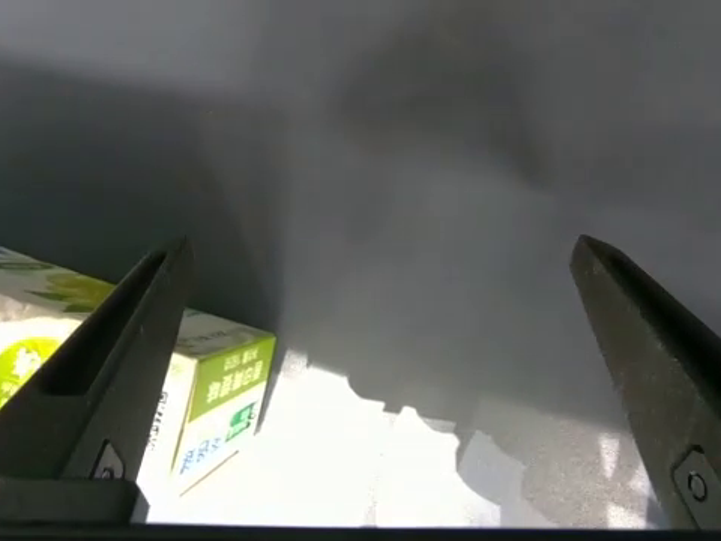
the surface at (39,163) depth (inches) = 7
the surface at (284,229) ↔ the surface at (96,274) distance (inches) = 3
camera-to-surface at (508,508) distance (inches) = 6
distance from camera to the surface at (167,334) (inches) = 4
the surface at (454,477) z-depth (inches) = 6
